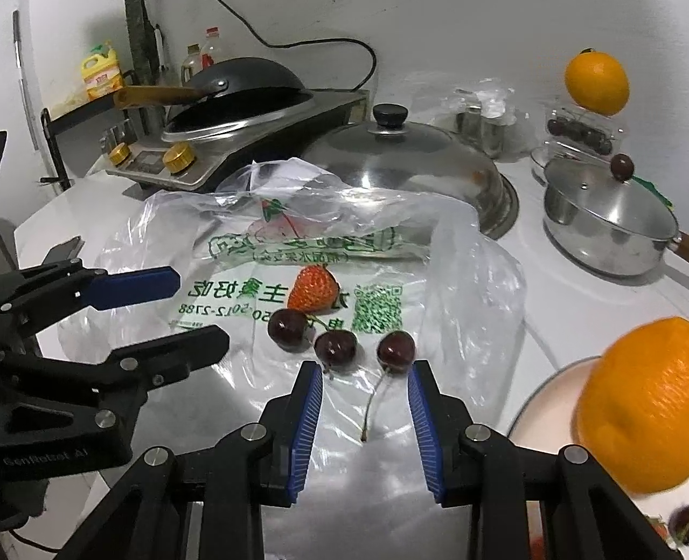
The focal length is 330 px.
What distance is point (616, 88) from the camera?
0.839 ft

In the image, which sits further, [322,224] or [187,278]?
[187,278]

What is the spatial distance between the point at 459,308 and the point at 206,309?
20.7 cm

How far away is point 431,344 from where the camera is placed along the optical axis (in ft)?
0.618

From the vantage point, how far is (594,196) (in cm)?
23.8

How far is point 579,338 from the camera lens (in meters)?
0.210

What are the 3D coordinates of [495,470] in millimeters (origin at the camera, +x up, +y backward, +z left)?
(-44, -61, -34)

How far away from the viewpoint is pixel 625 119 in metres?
0.359

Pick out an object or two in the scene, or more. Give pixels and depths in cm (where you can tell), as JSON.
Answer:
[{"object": "domed steel lid", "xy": [402, 162], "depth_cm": 33.6}, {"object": "small steel saucepan", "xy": [606, 232], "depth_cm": 22.5}, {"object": "crinkled clear plastic bag", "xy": [456, 275]}, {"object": "orange-red strawberry", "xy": [314, 289], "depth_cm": 24.2}, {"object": "white plate", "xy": [559, 408], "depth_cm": 15.5}]

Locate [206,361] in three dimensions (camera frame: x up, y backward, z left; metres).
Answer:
(-0.035, -0.133, 0.060)

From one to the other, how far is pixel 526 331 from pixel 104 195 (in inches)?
29.25

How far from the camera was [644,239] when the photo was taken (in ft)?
0.664

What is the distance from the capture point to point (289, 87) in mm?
552

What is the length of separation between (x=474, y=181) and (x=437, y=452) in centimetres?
32.1

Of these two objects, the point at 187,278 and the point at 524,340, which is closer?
the point at 524,340

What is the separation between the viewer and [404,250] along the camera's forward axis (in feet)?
0.859

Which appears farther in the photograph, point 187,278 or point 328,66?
point 328,66

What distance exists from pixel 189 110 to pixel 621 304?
26.49 inches
